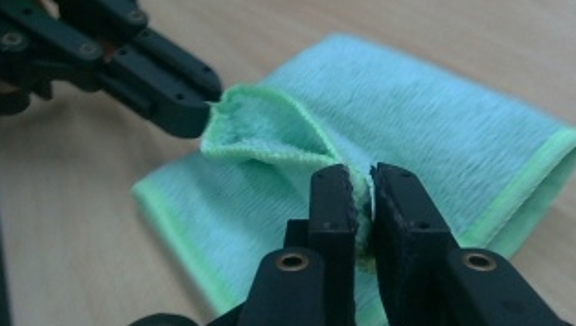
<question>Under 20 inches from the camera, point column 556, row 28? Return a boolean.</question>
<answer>True</answer>
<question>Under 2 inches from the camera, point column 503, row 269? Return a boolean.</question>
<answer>False</answer>
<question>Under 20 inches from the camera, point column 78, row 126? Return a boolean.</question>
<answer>True</answer>
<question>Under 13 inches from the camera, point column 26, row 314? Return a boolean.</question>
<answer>True</answer>
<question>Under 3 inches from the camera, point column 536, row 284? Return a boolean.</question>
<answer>False</answer>
